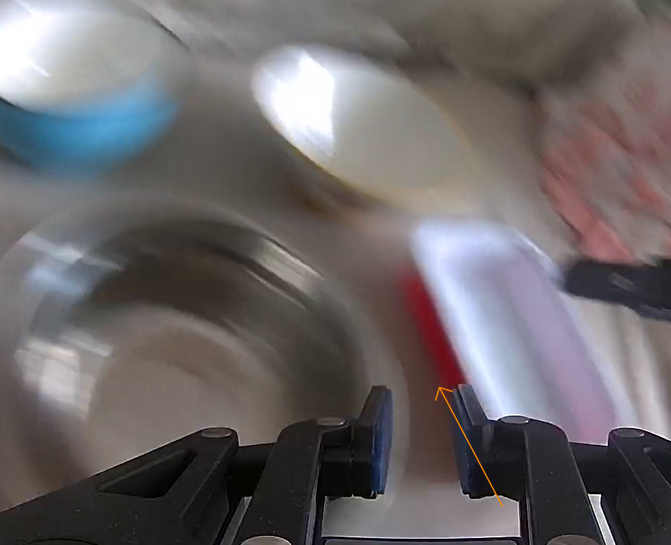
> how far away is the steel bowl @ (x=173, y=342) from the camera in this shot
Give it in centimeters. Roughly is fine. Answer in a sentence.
Its depth is about 25 cm.
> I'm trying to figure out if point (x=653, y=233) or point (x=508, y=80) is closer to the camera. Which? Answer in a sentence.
Point (x=653, y=233) is closest.
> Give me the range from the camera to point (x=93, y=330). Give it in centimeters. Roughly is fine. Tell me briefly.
Roughly 24 cm from the viewpoint.
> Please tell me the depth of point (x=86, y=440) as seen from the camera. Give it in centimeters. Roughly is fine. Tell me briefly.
Looks like 21 cm.
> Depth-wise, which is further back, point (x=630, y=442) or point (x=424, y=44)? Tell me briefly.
Probably point (x=424, y=44).
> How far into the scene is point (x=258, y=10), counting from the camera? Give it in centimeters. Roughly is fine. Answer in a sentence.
I'd estimate 53 cm.
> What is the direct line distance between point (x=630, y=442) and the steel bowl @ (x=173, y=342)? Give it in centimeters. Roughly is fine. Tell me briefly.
About 22 cm apart.
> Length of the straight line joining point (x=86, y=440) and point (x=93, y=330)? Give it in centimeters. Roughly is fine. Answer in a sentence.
That's roughly 6 cm.
